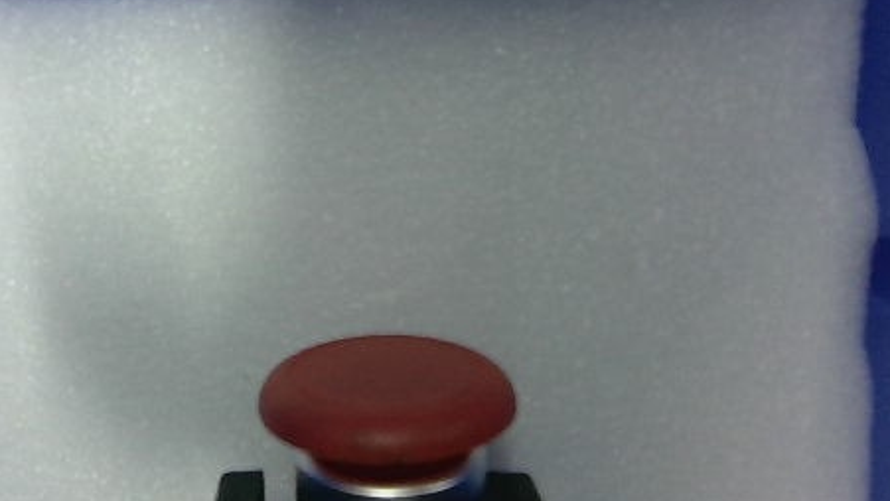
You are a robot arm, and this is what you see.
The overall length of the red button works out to 4 cm.
